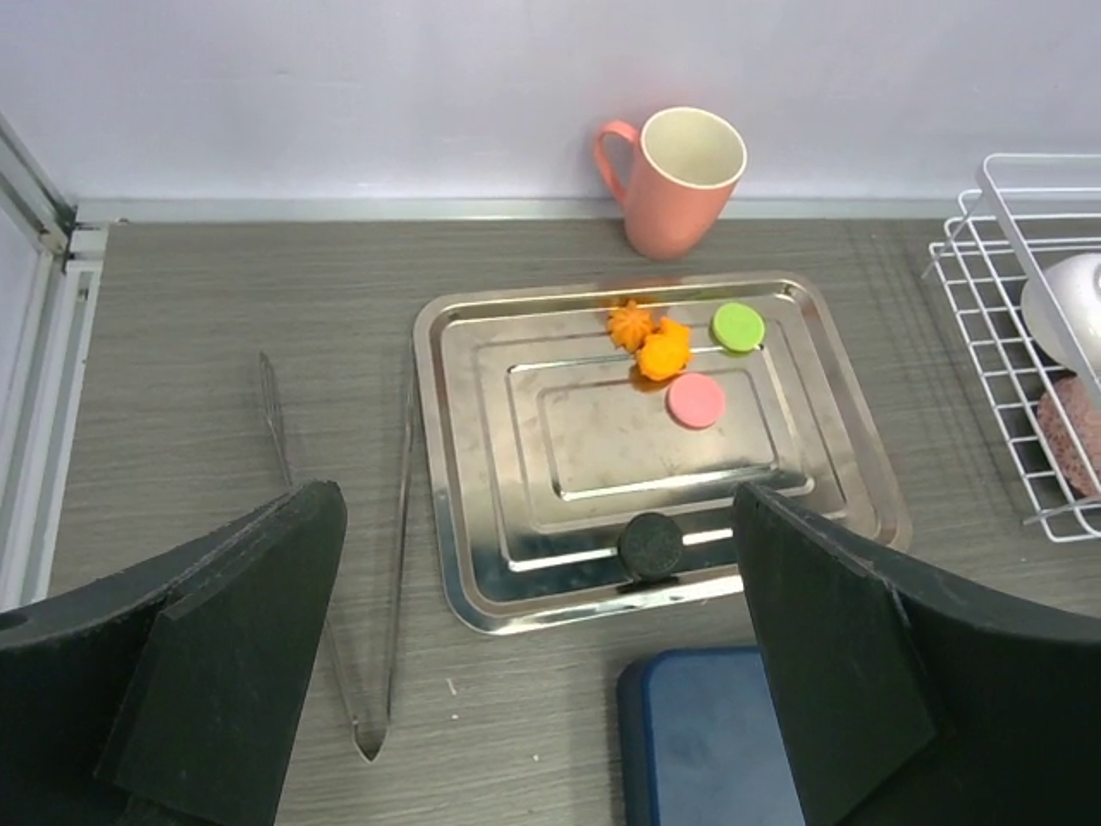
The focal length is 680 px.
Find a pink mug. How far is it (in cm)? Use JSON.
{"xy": [690, 154], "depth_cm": 54.0}
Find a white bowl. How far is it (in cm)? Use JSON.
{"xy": [1076, 276], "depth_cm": 55.3}
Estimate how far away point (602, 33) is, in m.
0.470
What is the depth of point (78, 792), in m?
0.068
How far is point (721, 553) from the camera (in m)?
0.482
